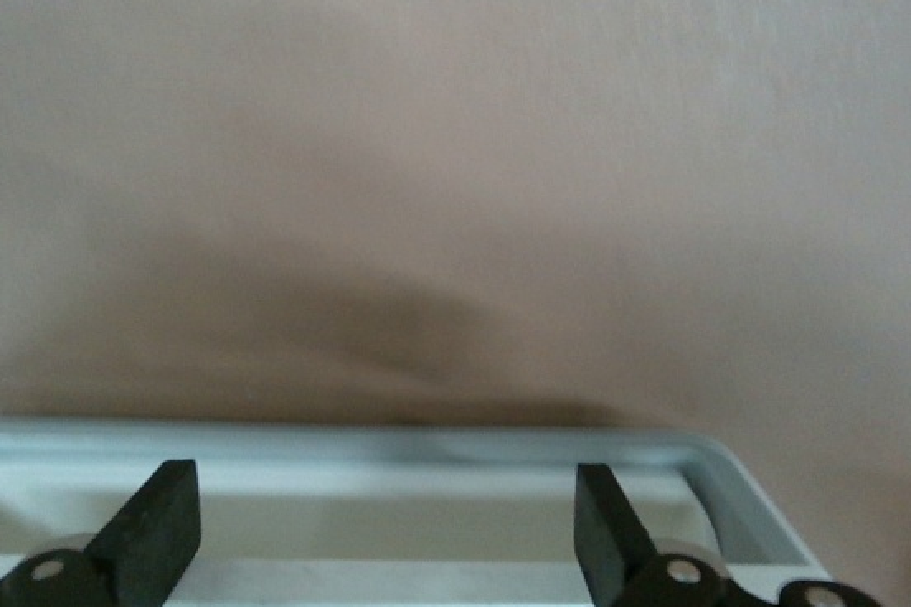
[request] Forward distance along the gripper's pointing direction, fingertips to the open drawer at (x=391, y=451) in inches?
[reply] Around 1.9 inches to go.
